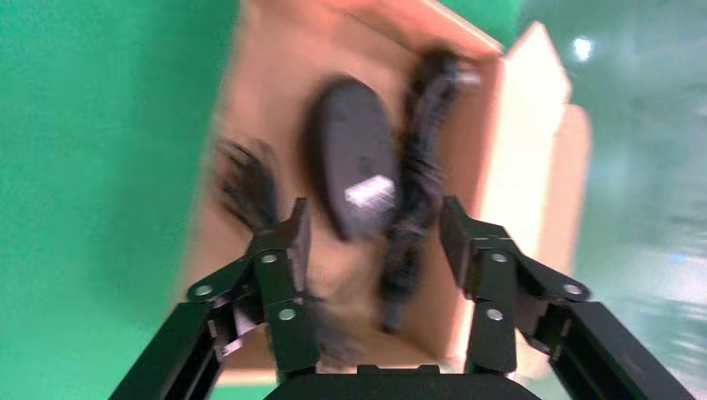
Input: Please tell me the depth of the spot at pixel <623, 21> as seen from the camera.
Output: 49.0 centimeters.
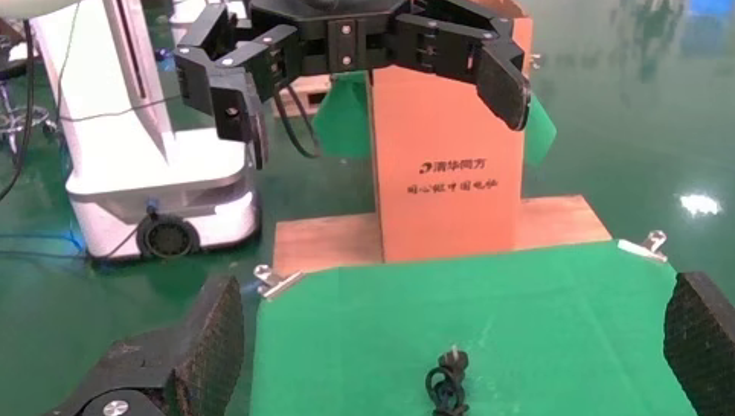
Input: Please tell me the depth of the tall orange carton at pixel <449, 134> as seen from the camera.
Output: 87.0 centimeters.
